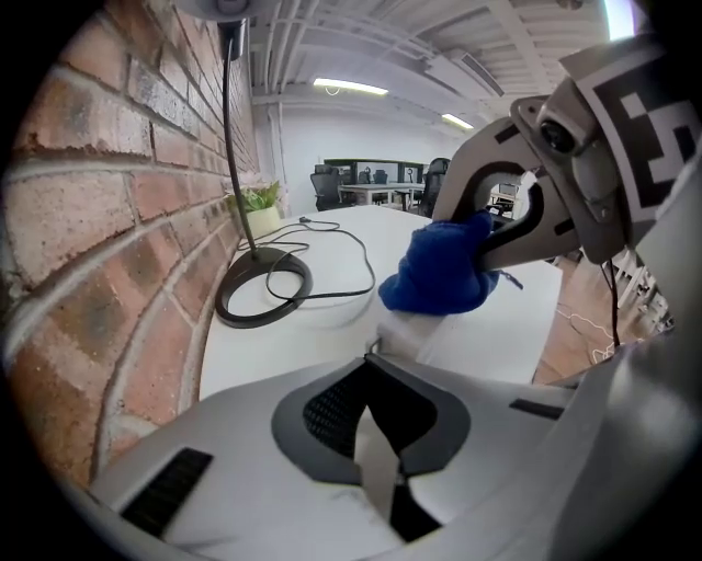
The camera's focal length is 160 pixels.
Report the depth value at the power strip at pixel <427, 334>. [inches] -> 4
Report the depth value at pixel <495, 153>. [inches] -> 3
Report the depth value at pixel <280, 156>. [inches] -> 105
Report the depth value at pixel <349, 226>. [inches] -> 19
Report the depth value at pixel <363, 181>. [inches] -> 151
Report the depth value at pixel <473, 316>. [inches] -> 7
